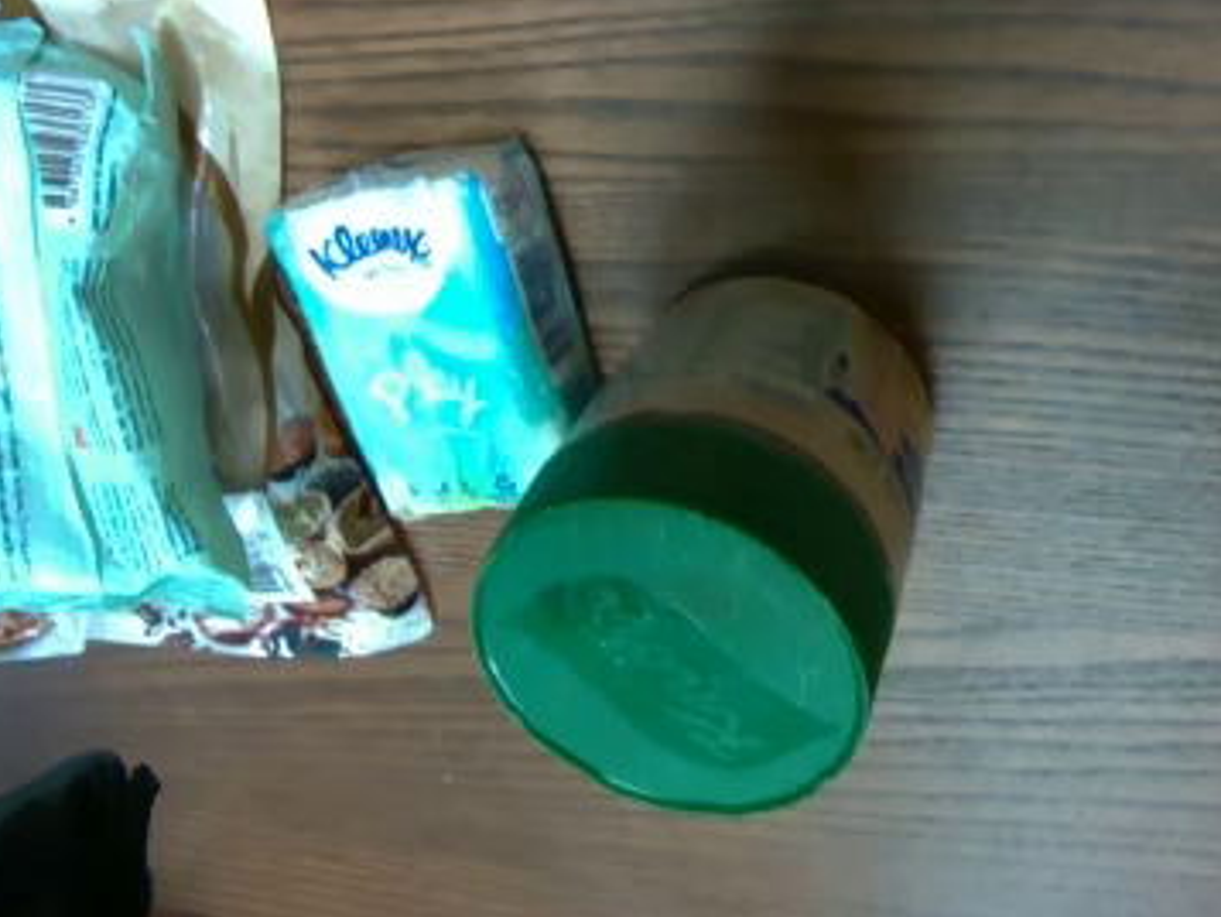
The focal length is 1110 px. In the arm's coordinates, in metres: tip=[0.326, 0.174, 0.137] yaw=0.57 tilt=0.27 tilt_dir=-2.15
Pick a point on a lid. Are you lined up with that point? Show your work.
Lid: pixel (685, 590)
Going straight down, the gripper lands at: (915, 221)
Offset right in the picture ≈ -0.022 m
Offset up in the picture ≈ -0.029 m
Picture right, in the arm's axes = (cos(yaw), sin(yaw)) = (cos(0.57), sin(0.57)) = (0.842, 0.540)
Picture up, in the arm's axes = (-sin(yaw), cos(yaw)) = (-0.540, 0.842)
Move = offset right · picture right + offset up · picture up = -0.022 · (0.842, 0.540) + (-0.029) · (-0.540, 0.842) = (-0.003, -0.036) m
Target = tip + move = (0.326, 0.174) + (-0.003, -0.036) = (0.323, 0.138) m
Length of the move = √((-0.003)² + (-0.036)²) = 0.036 m
Lined up (within 0.02 m)? 0.036 ≥ 0.02, so no
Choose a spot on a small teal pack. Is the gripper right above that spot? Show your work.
Small teal pack: pixel (418, 248)
Going straight down, the gripper lands at: (915, 221)
Offset right in the picture ≈ -0.094 m
Offset up in the picture ≈ -0.005 m
Picture right, in the arm's axes = (cos(yaw), sin(yaw)) = (cos(0.57), sin(0.57)) = (0.842, 0.540)
Picture up, in the arm's axes = (-sin(yaw), cos(yaw)) = (-0.540, 0.842)
Move = offset right · picture right + offset up · picture up = -0.094 · (0.842, 0.540) + (-0.005) · (-0.540, 0.842) = (-0.076, -0.055) m
Target = tip + move = (0.326, 0.174) + (-0.076, -0.055) = (0.250, 0.119) m
Length of the move = √((-0.076)² + (-0.055)²) = 0.094 m
Lined up (within 0.02 m)? 0.094 ≥ 0.02, so no
